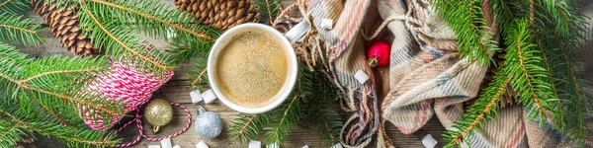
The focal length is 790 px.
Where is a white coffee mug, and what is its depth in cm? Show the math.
Location: (291, 63)
Opposite edges: (212, 90), (309, 27)
Size in pixels = √((309 - 212)² + (90 - 27)²) = 116 px
Physical size ≈ 11.5 cm
Depth = focal length × physical size / size in pixels = 790 × 11.5 / 116 = 78.3 cm
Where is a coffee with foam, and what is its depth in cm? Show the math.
Location: (252, 68)
Opposite edges: (237, 104), (266, 32)
Size in pixels = √((266 - 237)² + (104 - 32)²) = 78 px
Physical size ≈ 7.9 cm
Depth = focal length × physical size / size in pixels = 790 × 7.9 / 78 = 80.0 cm
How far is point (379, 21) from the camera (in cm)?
84.8
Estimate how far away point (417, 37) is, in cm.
79.9
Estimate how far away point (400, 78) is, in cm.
82.9
